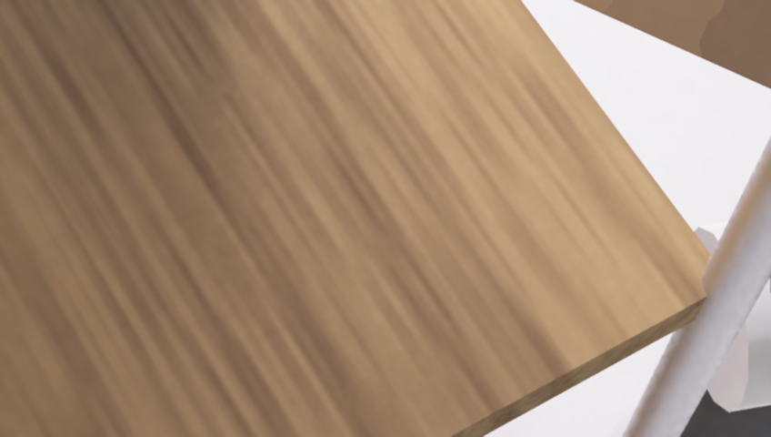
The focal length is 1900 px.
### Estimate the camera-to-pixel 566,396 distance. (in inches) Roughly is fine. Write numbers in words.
thirty-two inches

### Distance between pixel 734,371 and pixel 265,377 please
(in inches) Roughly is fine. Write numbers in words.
seven inches

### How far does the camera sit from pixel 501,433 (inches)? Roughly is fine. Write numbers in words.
thirty-two inches

